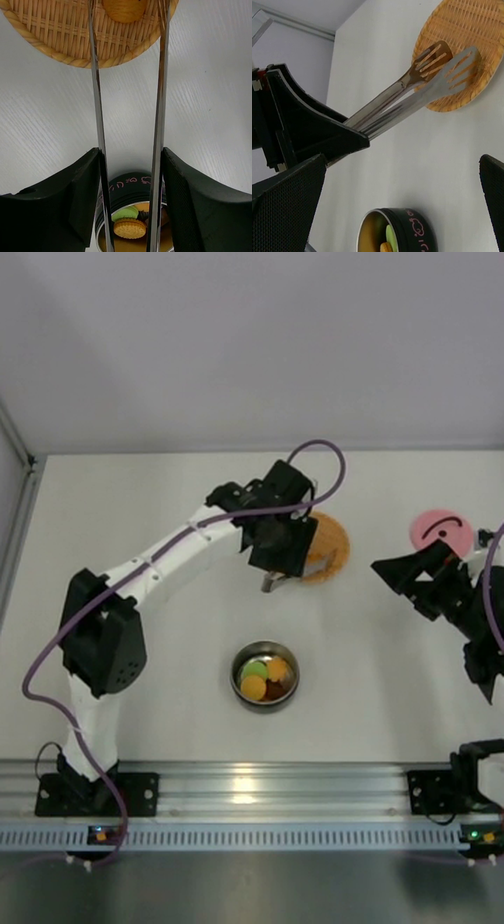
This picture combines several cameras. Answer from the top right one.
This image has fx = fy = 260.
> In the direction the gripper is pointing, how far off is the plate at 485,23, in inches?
8.7
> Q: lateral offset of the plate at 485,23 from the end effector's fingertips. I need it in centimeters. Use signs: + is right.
+10.3
